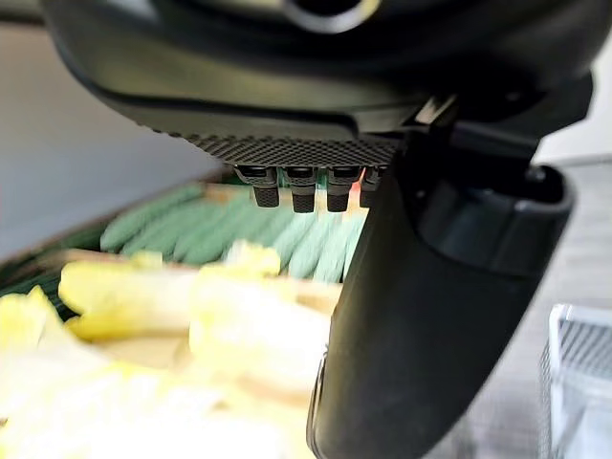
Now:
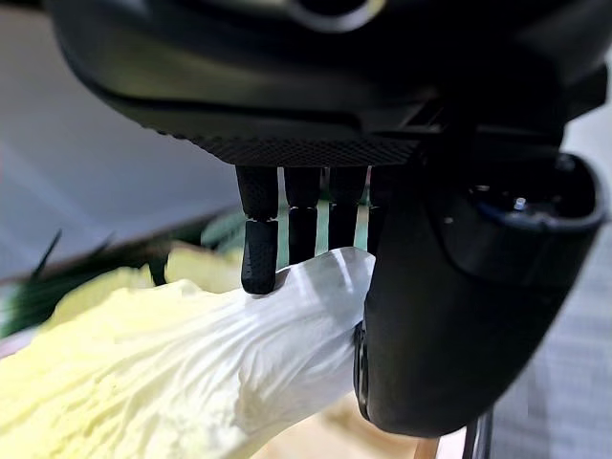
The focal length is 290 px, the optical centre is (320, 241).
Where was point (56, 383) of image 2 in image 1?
out of view
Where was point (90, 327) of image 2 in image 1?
out of view
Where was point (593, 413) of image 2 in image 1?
hidden
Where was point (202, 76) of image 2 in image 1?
on the gripper
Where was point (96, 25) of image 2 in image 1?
on the gripper
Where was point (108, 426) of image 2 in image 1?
out of view
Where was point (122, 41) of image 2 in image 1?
on the gripper
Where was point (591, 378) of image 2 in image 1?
hidden
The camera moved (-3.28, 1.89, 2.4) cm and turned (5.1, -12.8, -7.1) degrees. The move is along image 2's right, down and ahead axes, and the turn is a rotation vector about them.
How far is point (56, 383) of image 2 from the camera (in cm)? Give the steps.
In image 1: out of view, so can't triangulate
Depth by eye ≈ 11.9 cm
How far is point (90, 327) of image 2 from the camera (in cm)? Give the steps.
In image 1: out of view, so can't triangulate
Depth by eye ≈ 13.9 cm
